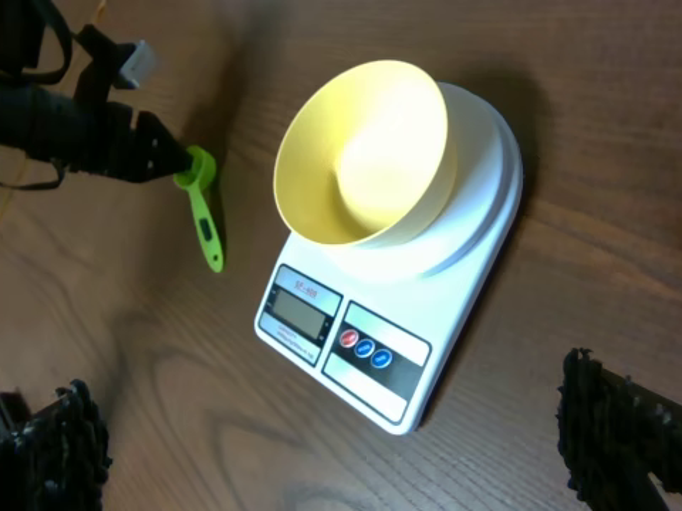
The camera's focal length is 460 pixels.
Camera-to-scale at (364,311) range? Give it in millimetres.
=> 308 mm
Test item: indicate whether the pale yellow round bowl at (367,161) is located left or right of the gripper.
=> right
Can you see if the scale is left of the fingertips?
=> no
How far should I advance the hand so its fingertips are level with the pale yellow round bowl? Give it in millimetres.
=> 241 mm
